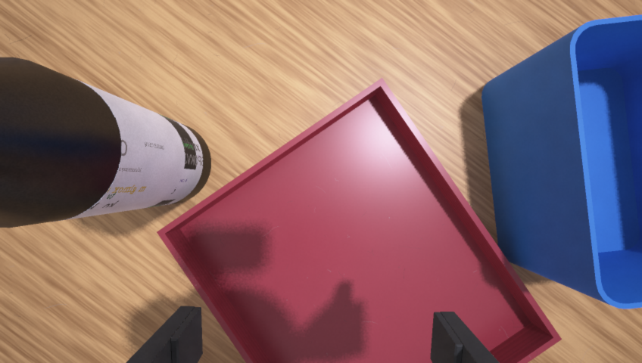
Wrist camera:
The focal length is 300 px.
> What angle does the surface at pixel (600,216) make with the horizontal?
Approx. 0°.
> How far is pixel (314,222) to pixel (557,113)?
Approx. 149mm.
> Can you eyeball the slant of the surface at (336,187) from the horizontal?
Approx. 0°.
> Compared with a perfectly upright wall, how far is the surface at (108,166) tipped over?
Approx. 0°.
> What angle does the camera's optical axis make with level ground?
Approx. 90°.
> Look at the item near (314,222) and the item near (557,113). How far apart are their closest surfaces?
Approx. 7mm.
